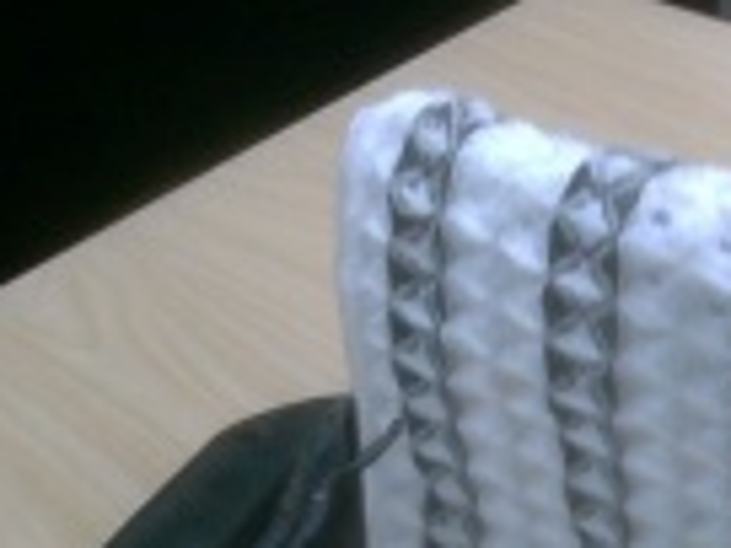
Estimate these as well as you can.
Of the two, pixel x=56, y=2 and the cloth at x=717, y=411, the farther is pixel x=56, y=2.
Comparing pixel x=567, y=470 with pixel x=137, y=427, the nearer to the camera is pixel x=567, y=470.
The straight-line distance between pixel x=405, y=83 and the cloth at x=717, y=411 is 0.499 metres.
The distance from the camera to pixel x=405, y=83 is 0.651 metres.
